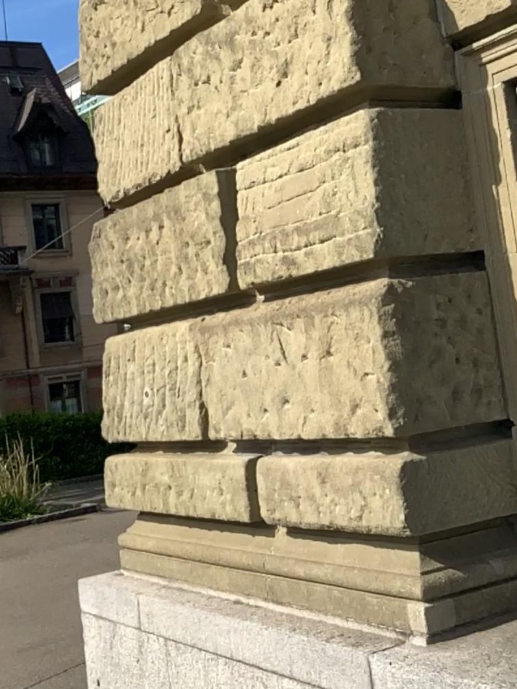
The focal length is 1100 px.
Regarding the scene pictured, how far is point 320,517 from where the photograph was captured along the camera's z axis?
3.40 meters

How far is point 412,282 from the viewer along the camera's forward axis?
3.17 m

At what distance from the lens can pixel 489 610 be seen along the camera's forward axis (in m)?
3.19

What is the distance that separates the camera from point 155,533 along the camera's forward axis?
4.42 meters

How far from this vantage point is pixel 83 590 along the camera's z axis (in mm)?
4570

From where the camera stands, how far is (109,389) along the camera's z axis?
4.66m

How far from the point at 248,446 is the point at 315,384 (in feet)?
1.52

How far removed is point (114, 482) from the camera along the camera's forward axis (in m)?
4.67

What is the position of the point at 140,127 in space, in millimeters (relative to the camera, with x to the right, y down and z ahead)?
(-464, -848, 4255)

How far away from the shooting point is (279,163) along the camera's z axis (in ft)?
11.5

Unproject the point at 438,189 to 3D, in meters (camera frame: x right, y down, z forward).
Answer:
(0.53, -0.46, 3.23)

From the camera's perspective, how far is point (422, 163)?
3221 mm

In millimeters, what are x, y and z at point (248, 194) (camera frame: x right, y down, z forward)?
(-34, -501, 3650)
